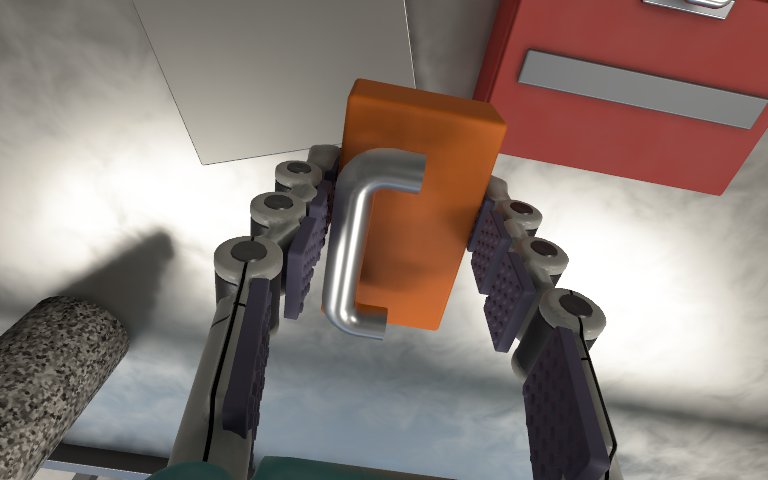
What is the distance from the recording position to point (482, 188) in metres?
0.137

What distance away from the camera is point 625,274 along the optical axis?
465 mm

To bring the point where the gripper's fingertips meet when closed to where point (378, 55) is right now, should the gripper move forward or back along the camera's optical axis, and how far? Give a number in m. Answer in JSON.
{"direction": "forward", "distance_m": 0.200}

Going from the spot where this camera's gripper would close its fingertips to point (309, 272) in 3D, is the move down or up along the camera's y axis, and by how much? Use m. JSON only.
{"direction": "down", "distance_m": 0.020}

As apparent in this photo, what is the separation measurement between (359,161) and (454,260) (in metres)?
0.059

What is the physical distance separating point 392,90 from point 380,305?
0.082m

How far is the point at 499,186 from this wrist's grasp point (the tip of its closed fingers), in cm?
3.6

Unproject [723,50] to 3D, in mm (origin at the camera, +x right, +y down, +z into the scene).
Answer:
(240, -134, 292)

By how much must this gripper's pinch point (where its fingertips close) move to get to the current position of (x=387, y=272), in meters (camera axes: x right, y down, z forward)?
(-0.006, 0.024, 0.008)

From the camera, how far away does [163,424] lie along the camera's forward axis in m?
0.654

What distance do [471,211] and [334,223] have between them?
4.8cm

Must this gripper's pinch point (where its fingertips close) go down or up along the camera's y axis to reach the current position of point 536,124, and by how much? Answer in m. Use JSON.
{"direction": "up", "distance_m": 0.079}

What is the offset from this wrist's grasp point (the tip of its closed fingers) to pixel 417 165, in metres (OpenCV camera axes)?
(0.002, -0.009, -0.036)

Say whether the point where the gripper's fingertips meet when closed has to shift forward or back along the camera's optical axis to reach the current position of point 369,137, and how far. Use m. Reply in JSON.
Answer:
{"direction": "back", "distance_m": 0.020}

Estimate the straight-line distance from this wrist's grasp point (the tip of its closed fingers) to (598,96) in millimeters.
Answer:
240

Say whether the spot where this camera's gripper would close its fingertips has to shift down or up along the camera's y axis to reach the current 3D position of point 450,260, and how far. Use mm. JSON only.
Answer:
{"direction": "down", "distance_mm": 19}

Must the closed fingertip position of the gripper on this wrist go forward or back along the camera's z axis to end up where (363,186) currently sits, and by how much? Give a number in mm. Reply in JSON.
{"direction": "back", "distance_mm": 33}

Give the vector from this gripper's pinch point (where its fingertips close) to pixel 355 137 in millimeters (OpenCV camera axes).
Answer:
(-16, -21, -20)

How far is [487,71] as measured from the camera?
1.081ft

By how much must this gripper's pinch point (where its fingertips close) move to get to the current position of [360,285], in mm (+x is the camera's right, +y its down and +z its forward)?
(-17, 29, 12)
